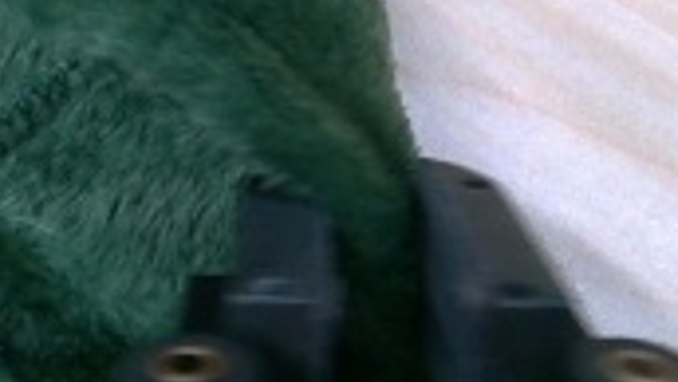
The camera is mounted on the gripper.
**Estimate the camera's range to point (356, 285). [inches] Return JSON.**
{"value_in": 3.6}

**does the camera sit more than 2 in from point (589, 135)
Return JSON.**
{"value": true}

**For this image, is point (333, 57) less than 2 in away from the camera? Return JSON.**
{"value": false}

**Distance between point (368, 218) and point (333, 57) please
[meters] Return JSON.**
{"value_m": 0.018}

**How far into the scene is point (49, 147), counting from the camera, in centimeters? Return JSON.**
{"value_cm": 10.1}

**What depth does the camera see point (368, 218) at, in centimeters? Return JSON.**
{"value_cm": 9.3}

